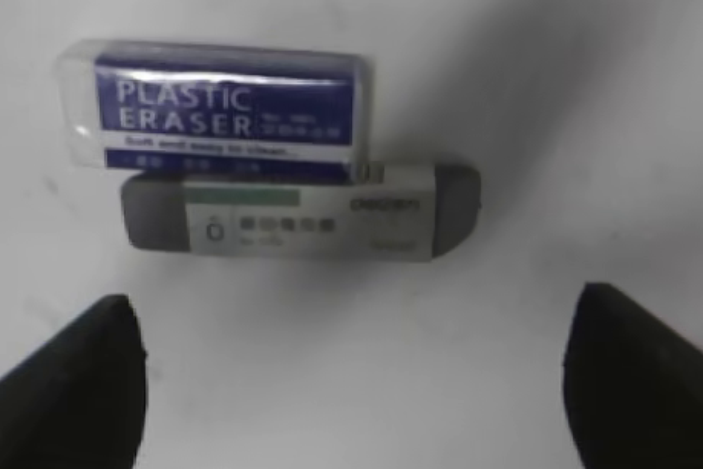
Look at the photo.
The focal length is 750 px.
[request] Which side would I find the blue sleeve at (221, 111) on relative to my fingers, left or right?
[reply] left
[request] Tell me the along-axis distance from the gripper's tips to the blue sleeve at (221, 111). Measure in inches.
[reply] 0.8 in
